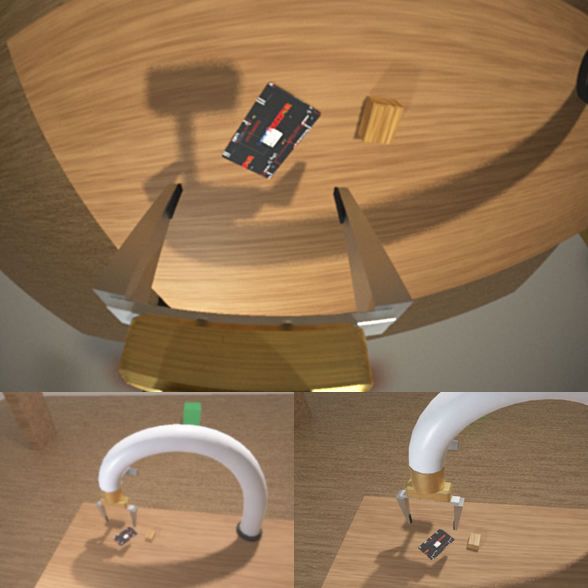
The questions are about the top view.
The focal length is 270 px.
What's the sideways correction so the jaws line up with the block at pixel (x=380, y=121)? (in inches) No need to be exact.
4in right, roughly.

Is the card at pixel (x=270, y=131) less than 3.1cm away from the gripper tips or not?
No.

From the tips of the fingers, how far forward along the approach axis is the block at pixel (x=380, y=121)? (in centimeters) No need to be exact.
Roughly 6cm ahead of the tips.

